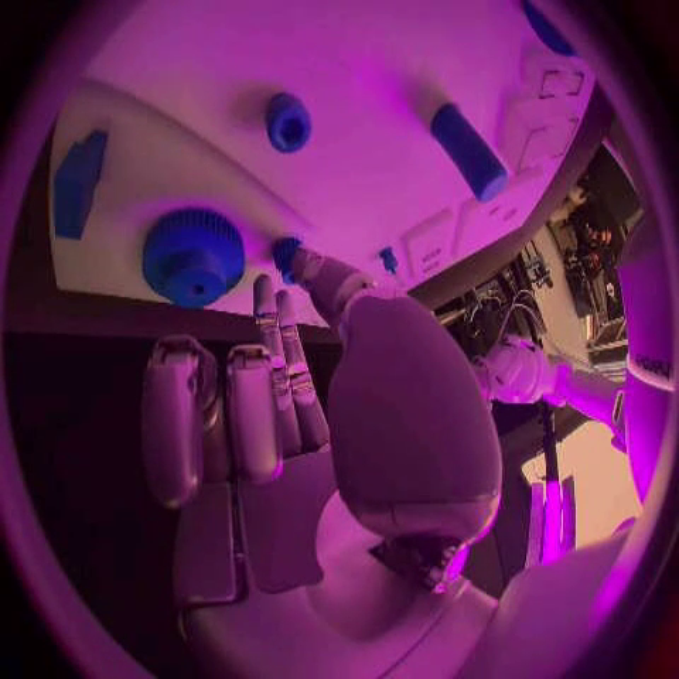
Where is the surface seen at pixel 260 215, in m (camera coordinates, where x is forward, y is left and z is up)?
(0.093, 0.041, 0.055)

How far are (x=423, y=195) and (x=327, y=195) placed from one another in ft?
0.258

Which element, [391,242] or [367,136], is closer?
[367,136]

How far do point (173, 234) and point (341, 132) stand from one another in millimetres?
86

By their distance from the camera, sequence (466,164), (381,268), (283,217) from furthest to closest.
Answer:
1. (381,268)
2. (283,217)
3. (466,164)

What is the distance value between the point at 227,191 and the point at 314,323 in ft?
0.707

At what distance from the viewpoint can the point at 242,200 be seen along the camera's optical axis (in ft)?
0.261

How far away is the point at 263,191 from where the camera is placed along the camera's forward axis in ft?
0.266

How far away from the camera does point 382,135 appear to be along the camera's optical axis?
0.069m

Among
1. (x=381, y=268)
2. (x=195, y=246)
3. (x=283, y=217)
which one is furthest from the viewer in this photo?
(x=381, y=268)

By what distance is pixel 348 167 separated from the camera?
0.082m

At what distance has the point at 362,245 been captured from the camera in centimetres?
15.5

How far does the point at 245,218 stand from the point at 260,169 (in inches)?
1.37

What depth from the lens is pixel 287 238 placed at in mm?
116

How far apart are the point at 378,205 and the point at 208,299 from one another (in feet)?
0.395

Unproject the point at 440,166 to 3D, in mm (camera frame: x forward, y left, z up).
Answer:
(93, -69, 91)

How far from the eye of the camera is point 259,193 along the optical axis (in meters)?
0.081

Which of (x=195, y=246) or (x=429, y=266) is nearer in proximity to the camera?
(x=195, y=246)

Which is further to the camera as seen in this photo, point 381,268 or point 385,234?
point 381,268

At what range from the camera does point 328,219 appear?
11.1 centimetres

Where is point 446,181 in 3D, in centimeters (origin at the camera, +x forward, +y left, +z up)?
(10.8, -8.3, 9.4)

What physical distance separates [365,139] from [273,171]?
0.044 m

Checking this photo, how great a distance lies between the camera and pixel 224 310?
0.520ft
